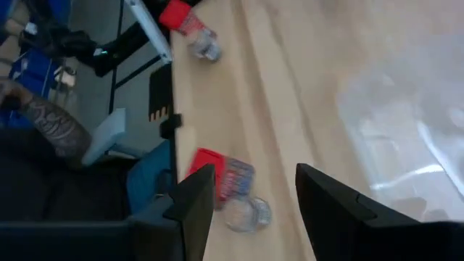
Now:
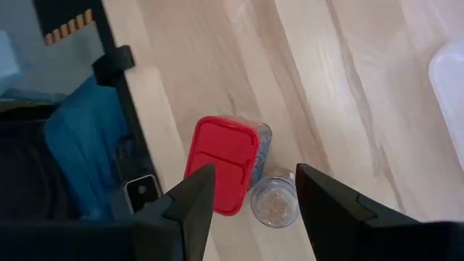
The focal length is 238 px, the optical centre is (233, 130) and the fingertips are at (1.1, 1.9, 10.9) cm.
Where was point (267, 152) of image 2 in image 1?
[249, 186]
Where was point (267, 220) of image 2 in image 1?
[234, 226]
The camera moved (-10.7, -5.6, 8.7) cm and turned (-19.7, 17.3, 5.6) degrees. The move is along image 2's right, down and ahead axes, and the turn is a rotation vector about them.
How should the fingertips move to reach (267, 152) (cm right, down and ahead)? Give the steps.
In image 1: (249, 186)
Lens distortion: small
With the camera's turn undone = (249, 186) rotated by (19.7, -17.3, -5.6) degrees = (177, 105)
Parallax in x = 177 − 267 = -90 px
Pixels from centre = 177 − 233 = -56 px
Depth = (focal length × move right − pixels from centre × move ahead) / parallax = (238 × (-10.7) − (-56) × 8.7) / (-90) = (-2546.6 − (-487.2)) / (-90) = -2059.4 / (-90) = 22.9 cm
Right of the camera = (x − centre x) × depth / focal length = (267 − 233) × 22.9 / 238 = 3.3 cm
Down from the camera = (y − centre y) × depth / focal length = (152 − 130) × 22.9 / 238 = 2.1 cm
From the fingertips = (right, down, depth) − fingertips = (3.3, 2.1, 22.9) − (1.1, 1.9, 10.9) = (2.2, 0.2, 12.0) cm
Between the fingers? no
